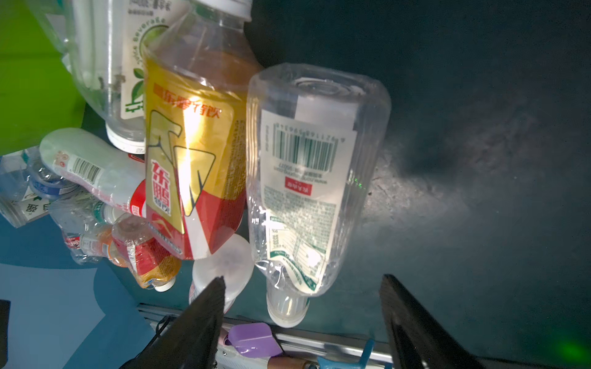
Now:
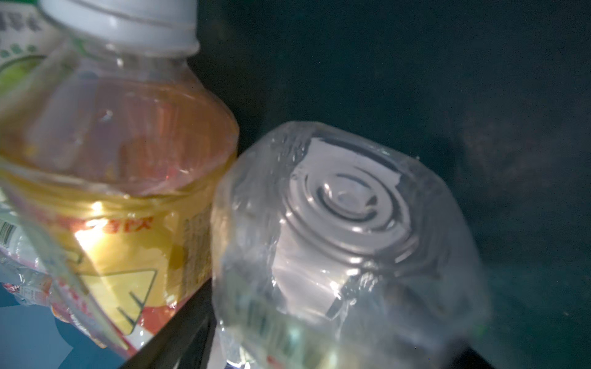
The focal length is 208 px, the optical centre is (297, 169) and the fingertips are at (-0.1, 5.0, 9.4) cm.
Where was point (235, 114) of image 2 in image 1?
[260, 63]
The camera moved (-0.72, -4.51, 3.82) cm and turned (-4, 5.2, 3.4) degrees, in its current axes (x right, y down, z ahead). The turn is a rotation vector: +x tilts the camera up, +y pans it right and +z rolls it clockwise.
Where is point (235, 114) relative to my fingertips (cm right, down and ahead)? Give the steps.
In image 1: (260, 63)
Lens distortion: small, but non-square pixels can throw off triangulation
Depth by eye ≈ 9.5 cm
Right of the camera ≈ -2.8 cm
Down from the camera ≈ -2.3 cm
Offset = (right, down, depth) − fingertips = (-2.8, -2.3, 9.5) − (-0.1, 5.0, 9.4) = (-2.7, -7.3, 0.1) cm
Between the fingers? no
